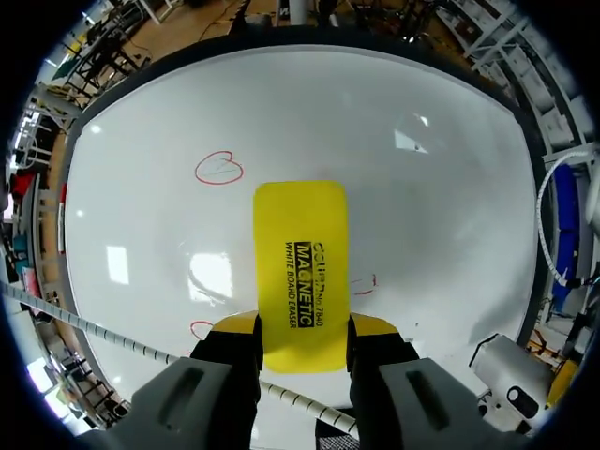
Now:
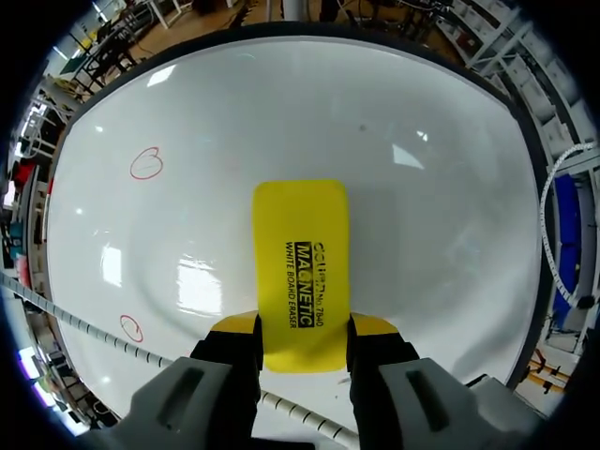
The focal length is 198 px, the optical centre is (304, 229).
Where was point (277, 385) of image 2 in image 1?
hidden
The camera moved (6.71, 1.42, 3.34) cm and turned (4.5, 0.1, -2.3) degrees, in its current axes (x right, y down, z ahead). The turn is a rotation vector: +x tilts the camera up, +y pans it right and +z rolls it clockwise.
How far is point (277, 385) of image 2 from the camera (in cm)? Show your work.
Same point in image 1: hidden, so can't triangulate
Estimated depth ≈ 11.6 cm
